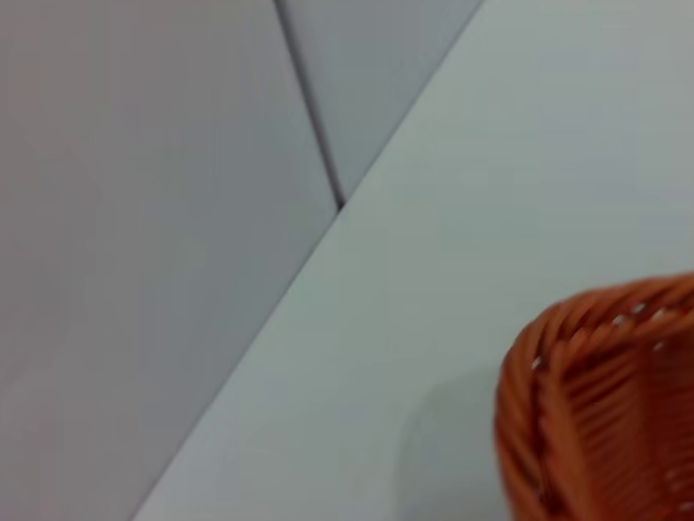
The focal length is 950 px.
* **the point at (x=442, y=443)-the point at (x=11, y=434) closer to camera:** The point at (x=11, y=434).
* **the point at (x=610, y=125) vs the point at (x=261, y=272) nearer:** The point at (x=261, y=272).
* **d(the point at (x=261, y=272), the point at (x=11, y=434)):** 11.7 centimeters.
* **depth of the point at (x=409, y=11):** 39.1 centimeters.
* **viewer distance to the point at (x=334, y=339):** 35.8 centimeters.
